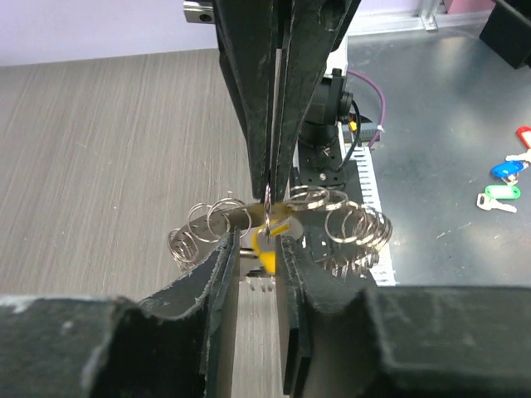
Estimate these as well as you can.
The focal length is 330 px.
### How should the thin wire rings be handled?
Gently, without bending or tangling them

### Find the left/right offset of the point @ (265, 261) relative to the tips of the gripper. Report lengths in m.
Should be 0.003 metres to the right.

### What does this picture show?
A black gripper reaches toward a cluster of thin wire rings, with a few colorful-headed keys lying on a dark grey surface to the right.

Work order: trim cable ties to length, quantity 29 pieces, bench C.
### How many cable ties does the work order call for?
The work order calls for 29 pieces.

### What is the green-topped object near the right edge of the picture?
A key

### How far from the camera would you say the point @ (265, 261) is in m?
The camera is 0.160 metres from the point @ (265, 261).

